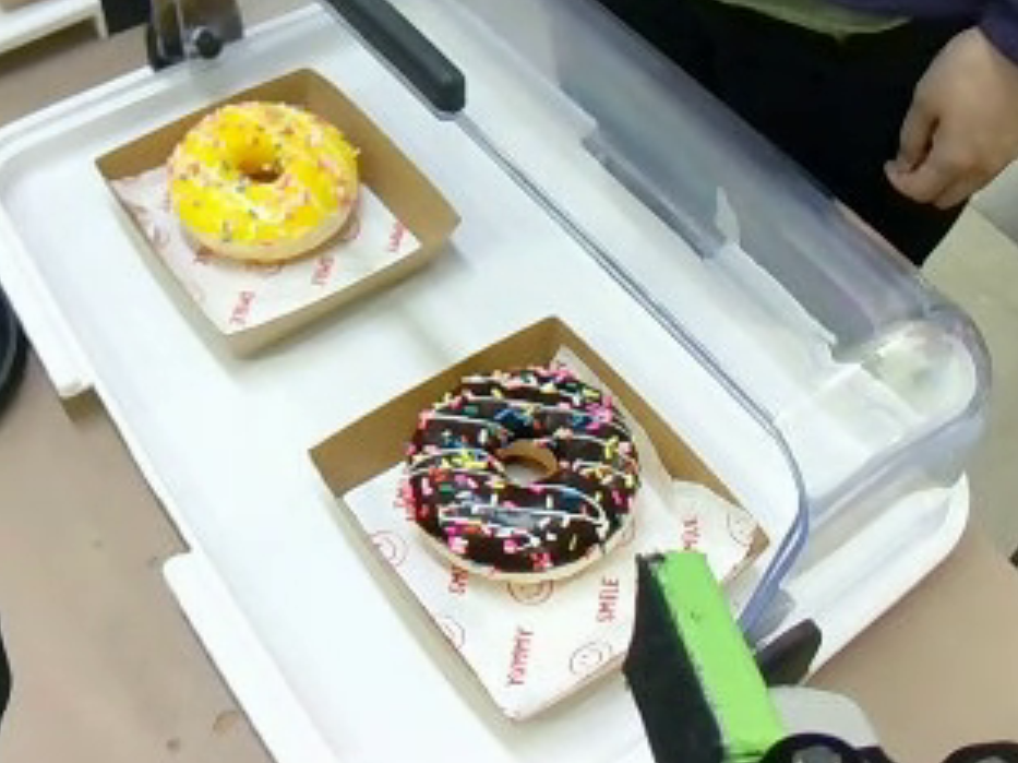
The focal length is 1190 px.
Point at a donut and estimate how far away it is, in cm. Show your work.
Pixel: (538, 417)
Edge pixels: (404, 473), (639, 473)
Span in the image = 639 - 404 = 235 px
Actual span ~ 9.3 cm
Depth = focal length * actual span / span in the image = 1190 * 9.3 / 235 = 47.1 cm
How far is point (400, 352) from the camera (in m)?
0.539
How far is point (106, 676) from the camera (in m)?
0.438
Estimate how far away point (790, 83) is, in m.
0.747
